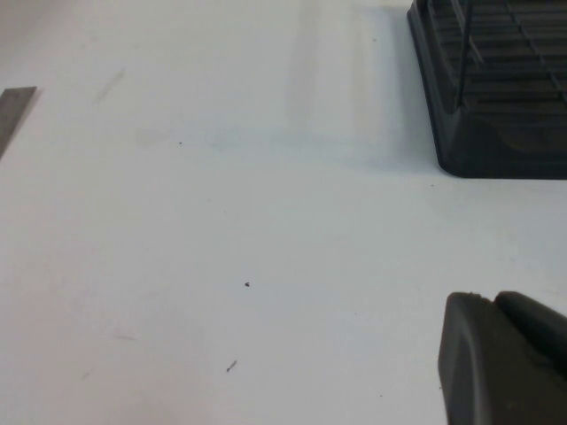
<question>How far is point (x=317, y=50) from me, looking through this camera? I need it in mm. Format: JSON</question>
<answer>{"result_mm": 507}</answer>
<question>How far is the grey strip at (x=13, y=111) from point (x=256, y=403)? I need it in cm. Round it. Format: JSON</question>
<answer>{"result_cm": 35}</answer>
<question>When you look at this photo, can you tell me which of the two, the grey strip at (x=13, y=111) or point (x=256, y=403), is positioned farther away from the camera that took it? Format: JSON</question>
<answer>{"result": "grey strip at (x=13, y=111)"}</answer>
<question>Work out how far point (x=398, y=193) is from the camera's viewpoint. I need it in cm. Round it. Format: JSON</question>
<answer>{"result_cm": 36}</answer>
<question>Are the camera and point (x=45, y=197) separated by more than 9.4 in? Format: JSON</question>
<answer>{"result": true}</answer>
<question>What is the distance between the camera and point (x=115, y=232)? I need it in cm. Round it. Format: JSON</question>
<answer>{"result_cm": 36}</answer>
